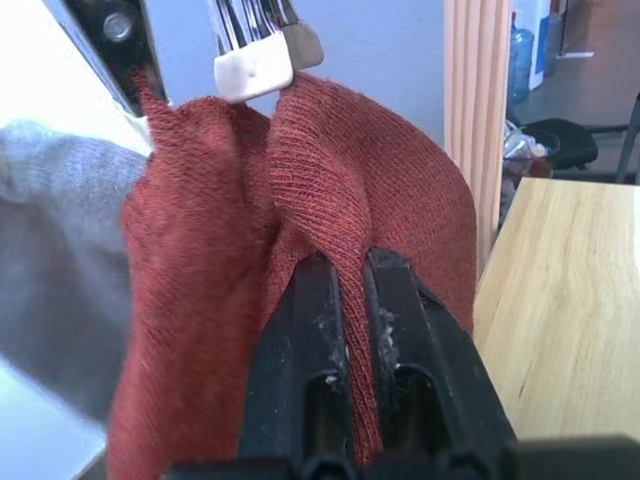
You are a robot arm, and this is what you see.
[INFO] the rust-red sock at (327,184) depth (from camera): 9.5 centimetres
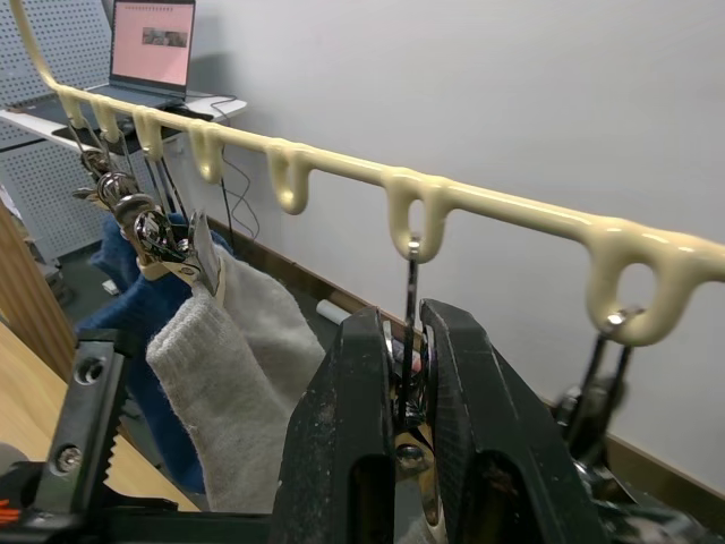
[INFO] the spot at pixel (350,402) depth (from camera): 6.6 centimetres
